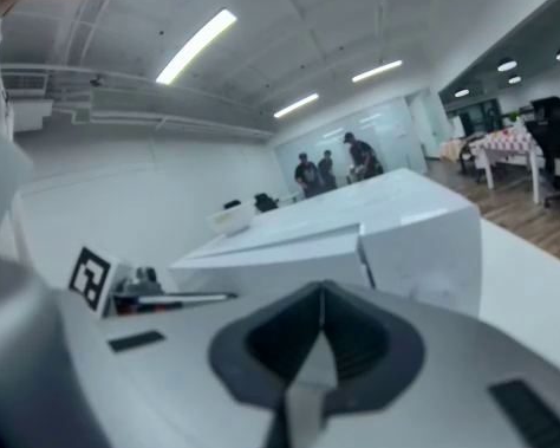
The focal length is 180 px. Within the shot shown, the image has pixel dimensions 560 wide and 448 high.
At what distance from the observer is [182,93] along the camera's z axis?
2.932 metres

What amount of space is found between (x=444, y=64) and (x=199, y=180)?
6.102 m

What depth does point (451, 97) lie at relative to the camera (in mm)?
2674

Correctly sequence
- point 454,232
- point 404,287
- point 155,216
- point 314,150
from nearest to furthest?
point 454,232 → point 404,287 → point 155,216 → point 314,150

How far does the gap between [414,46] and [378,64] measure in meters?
1.268

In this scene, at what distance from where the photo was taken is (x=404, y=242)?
0.384 feet

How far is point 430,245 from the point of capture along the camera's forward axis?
0.350 ft

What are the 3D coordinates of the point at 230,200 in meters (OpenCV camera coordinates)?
(-1.137, -0.524, 4.131)

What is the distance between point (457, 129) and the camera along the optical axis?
6.002 ft

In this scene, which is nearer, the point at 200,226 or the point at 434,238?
the point at 434,238

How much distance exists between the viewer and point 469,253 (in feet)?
0.301

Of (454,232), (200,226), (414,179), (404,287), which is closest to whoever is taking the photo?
(454,232)

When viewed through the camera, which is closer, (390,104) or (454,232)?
(454,232)

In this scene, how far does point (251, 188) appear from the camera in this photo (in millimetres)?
4716

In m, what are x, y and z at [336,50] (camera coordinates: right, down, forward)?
(1.143, -4.179, 2.931)

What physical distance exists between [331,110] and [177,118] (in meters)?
4.021

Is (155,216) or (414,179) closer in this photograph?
(414,179)

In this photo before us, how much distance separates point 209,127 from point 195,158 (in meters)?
0.741

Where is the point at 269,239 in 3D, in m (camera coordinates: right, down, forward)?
(-0.013, 0.020, 0.241)

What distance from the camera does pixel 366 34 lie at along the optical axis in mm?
2361

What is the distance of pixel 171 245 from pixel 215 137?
2.634 m

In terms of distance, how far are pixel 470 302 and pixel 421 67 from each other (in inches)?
238.05

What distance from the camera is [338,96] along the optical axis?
4.146 meters
